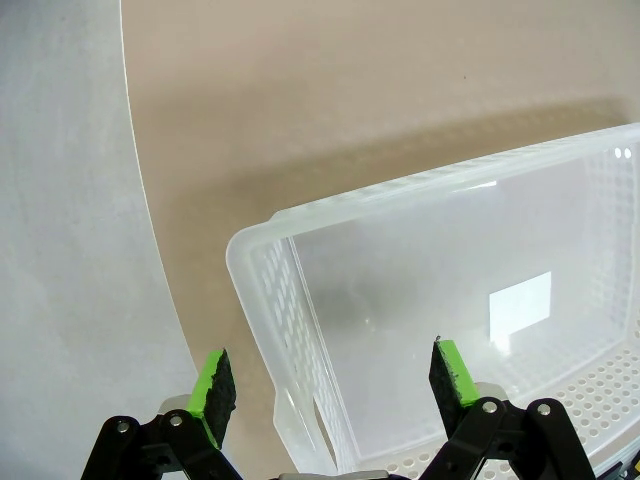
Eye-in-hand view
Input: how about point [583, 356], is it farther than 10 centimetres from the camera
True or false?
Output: true
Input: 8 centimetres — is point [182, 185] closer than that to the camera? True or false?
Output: false
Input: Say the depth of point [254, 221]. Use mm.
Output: 178 millimetres
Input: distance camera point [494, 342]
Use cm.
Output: 21.2 centimetres
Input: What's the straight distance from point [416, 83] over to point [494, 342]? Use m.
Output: 0.165 metres
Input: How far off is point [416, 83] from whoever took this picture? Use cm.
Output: 16.5 centimetres
